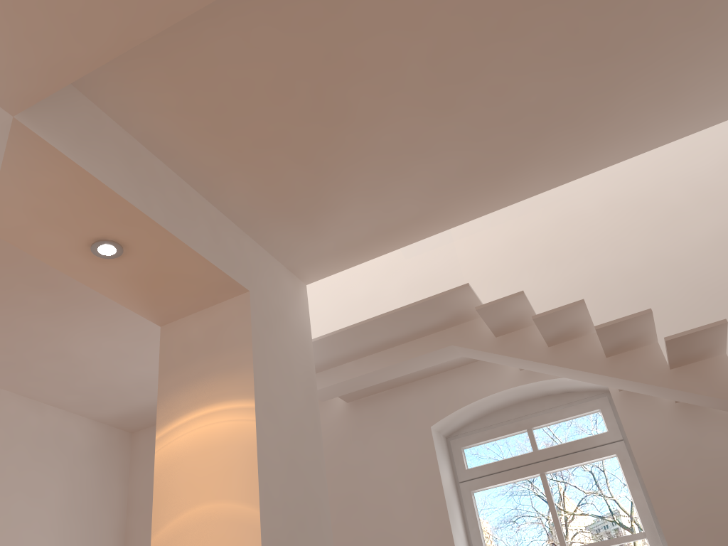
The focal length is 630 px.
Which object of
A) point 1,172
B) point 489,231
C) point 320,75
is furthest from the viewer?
point 489,231

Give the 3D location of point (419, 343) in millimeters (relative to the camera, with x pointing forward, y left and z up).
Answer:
(4355, -381, -484)

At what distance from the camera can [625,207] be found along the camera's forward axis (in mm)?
4871

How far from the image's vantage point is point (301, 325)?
3997 millimetres

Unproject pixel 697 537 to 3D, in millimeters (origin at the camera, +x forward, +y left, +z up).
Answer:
(3718, -1969, -1562)

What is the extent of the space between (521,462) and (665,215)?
2131 mm

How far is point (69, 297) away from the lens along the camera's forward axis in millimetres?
4042

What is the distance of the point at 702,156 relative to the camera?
188 inches

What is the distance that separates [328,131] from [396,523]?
2895 mm

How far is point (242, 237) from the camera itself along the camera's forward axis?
3.68 metres

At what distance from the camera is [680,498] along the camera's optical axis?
385cm

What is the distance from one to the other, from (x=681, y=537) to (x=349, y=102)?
318 cm

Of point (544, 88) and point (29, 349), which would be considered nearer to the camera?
point (544, 88)

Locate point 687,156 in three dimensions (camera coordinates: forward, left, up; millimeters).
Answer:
(4836, -2479, 897)

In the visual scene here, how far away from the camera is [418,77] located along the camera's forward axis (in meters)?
2.96

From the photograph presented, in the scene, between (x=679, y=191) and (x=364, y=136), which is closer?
(x=364, y=136)

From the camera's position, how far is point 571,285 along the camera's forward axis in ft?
15.7

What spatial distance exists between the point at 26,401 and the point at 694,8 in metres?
5.29

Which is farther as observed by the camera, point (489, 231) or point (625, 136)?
point (489, 231)

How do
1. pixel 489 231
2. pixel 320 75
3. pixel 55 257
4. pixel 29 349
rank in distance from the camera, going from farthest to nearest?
pixel 489 231, pixel 29 349, pixel 55 257, pixel 320 75

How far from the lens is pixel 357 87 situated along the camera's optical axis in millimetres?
2954

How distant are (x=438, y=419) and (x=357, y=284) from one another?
4.90 feet

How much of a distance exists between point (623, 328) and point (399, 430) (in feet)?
6.68
